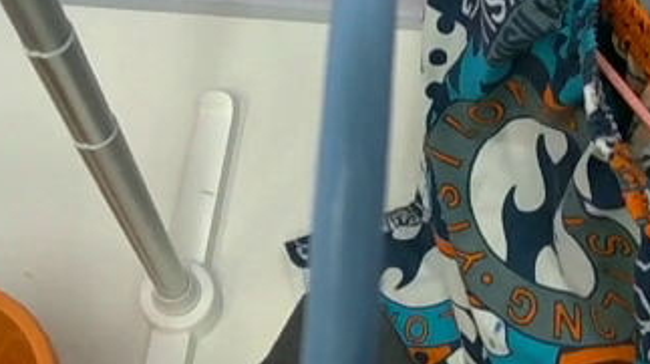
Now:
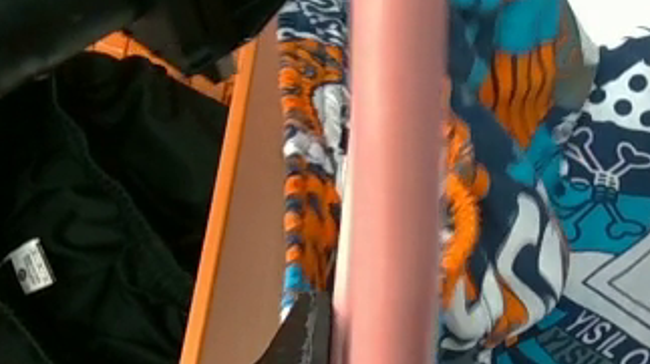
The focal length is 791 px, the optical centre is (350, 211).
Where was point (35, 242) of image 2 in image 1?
out of view
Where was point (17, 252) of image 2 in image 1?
out of view
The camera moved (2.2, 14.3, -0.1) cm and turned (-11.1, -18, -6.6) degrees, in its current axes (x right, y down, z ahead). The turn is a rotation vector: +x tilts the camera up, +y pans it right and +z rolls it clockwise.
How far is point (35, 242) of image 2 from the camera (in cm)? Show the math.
In image 1: out of view, so can't triangulate
Depth by eye ≈ 52.0 cm
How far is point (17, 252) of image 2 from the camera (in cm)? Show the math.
In image 1: out of view, so can't triangulate
Depth by eye ≈ 52.3 cm
